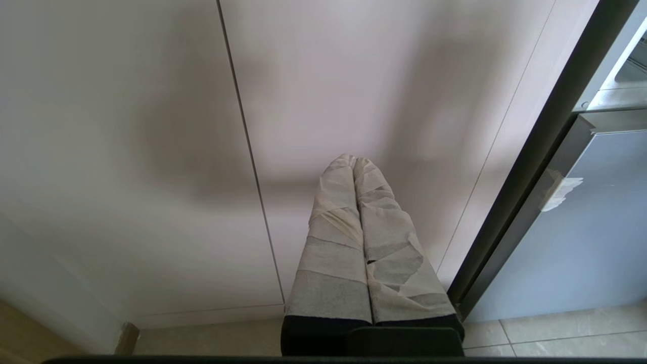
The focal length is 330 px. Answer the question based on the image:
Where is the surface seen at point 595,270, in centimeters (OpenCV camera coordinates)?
(75.4, 22.7, 88.9)

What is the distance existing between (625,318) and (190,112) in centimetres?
144.8

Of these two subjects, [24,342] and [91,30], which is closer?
[91,30]

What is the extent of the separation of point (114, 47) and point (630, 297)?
5.039 feet

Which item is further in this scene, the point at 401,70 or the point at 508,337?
the point at 508,337

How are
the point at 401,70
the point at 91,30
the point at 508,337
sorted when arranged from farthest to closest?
the point at 508,337
the point at 401,70
the point at 91,30

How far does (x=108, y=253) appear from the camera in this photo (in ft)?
2.434

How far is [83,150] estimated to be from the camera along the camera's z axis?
0.542 metres

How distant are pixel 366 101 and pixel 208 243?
0.484 m

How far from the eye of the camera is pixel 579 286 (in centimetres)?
95.9

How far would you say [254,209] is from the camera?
69.9 cm

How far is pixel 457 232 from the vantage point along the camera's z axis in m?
0.846

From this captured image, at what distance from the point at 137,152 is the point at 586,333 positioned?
1.384 metres

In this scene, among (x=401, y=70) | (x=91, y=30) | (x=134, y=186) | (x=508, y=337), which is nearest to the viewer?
(x=91, y=30)

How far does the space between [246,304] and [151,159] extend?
605 millimetres

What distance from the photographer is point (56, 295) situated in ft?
2.438

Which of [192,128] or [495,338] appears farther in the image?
[495,338]

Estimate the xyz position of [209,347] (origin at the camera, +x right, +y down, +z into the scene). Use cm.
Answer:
(-35.3, 51.7, 107.0)

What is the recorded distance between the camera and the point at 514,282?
35.53 inches

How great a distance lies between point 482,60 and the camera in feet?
1.668

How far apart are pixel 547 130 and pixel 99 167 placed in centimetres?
81.7

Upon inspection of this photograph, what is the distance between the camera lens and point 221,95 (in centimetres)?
50.5

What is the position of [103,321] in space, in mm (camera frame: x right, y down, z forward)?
(-590, 371, 913)
